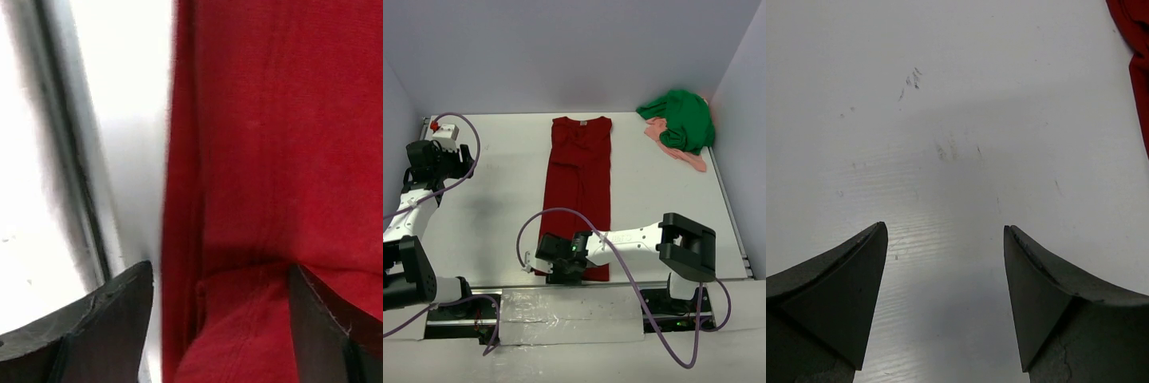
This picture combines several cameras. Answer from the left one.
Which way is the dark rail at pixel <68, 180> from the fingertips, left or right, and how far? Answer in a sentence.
With respect to the gripper tips, the lateral displacement of the dark rail at pixel <68, 180> is 45 mm left.
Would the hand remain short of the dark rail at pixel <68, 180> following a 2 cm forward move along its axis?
no
